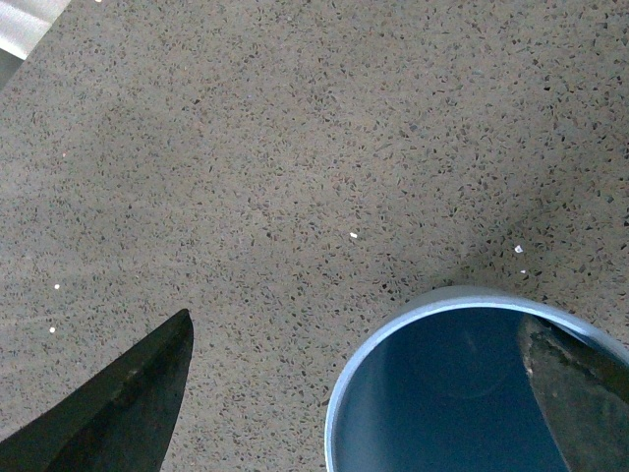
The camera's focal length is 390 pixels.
point column 413, row 289 z distance from camera - 7.6 inches.
point column 92, row 208 camera depth - 10.1 inches.
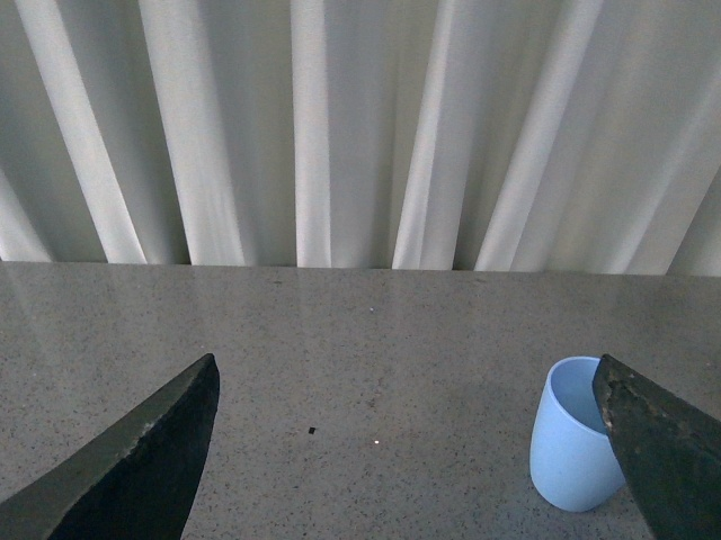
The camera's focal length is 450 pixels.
point column 424, row 237 z distance from camera - 23.9 inches.
point column 29, row 410 camera depth - 16.1 inches.
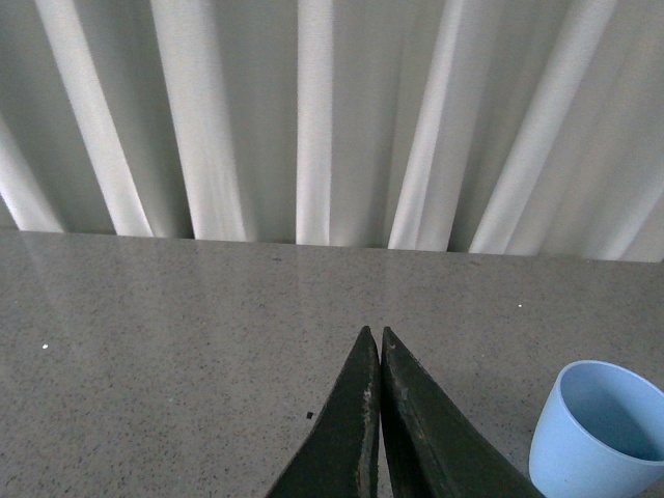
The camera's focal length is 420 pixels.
point column 493, row 52 z distance from camera - 18.0 inches.
point column 466, row 273 camera depth - 22.3 inches.
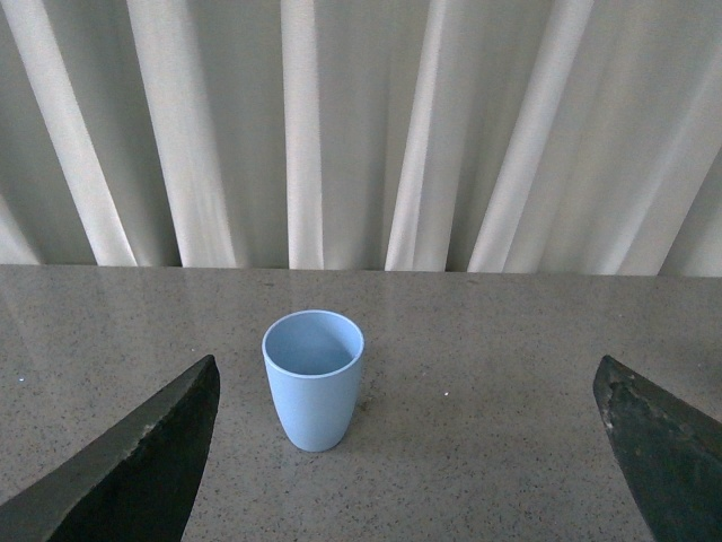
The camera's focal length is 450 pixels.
point column 349, row 113 z distance from camera - 20.4 inches.
point column 592, row 120 camera depth - 21.1 inches.
